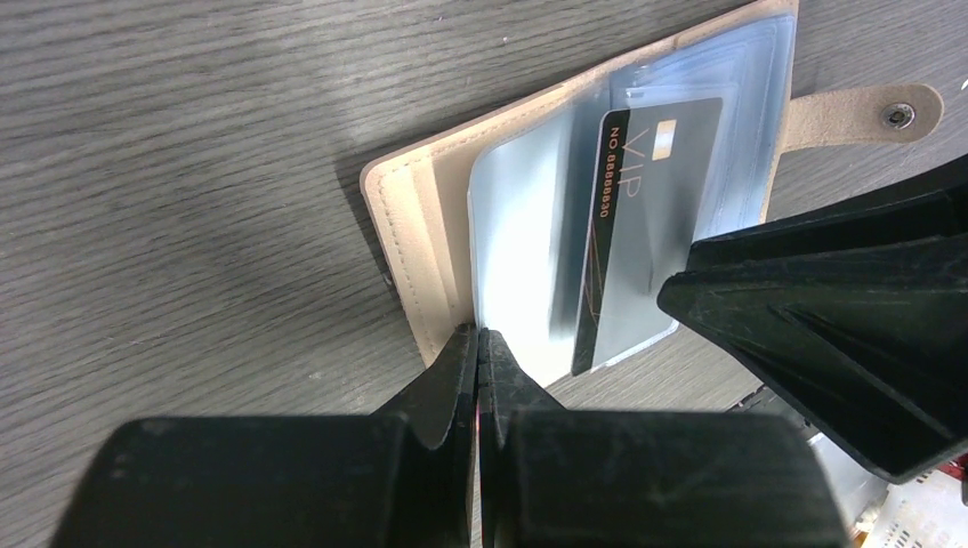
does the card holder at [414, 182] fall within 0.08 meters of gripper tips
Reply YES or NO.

YES

